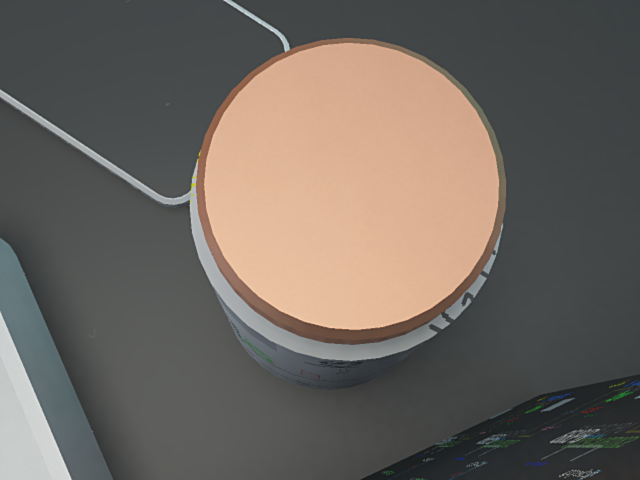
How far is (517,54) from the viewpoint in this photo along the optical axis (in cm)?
39.8

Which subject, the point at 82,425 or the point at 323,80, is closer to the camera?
the point at 323,80

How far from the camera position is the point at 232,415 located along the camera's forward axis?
37.0cm

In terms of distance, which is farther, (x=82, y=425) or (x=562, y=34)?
(x=562, y=34)

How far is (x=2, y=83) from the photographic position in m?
0.382

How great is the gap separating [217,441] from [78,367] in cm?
5.6

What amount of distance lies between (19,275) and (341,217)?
0.177m

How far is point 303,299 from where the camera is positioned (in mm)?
224

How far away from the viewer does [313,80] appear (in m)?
0.233

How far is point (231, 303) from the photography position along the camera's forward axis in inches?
9.55

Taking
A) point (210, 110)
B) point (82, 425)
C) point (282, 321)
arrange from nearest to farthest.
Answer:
point (282, 321) → point (82, 425) → point (210, 110)

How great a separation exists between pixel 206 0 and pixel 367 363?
187 millimetres

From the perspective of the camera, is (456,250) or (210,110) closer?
(456,250)

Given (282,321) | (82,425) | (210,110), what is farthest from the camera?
(210,110)

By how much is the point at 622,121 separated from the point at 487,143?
181mm

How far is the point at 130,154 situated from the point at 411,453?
14.6 cm

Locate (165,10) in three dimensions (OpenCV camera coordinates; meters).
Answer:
(-0.057, -0.085, 0.389)

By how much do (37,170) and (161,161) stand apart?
1.84 inches

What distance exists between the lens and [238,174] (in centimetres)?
22.9

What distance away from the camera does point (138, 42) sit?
0.386 m

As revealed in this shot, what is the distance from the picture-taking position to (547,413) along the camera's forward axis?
27.8cm

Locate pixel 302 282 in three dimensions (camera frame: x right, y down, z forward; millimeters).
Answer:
(-4, 9, 225)

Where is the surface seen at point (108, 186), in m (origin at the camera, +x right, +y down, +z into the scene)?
(-0.077, -0.019, 0.384)
